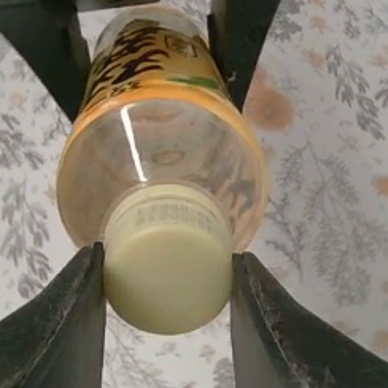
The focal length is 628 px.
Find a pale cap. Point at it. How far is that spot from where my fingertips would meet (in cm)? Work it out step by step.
Where the fingertips would meet: at (170, 262), depth ~ 14.9 cm
Pale cap: at (168, 261), depth ~ 13.8 cm
Forward = object depth - fingertip depth = 13.8 - 14.9 = -1.1 cm
Right of the fingertips ~ -0.1 cm
Down from the fingertips ~ -0.2 cm
Straight-line distance = sqrt(forward**2 + right**2 + down**2) = sqrt((-1.1)**2 + (-0.1)**2 + (-0.2)**2) = 1.1 cm
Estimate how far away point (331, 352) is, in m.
0.086
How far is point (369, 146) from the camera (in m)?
0.548
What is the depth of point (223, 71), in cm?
24.9
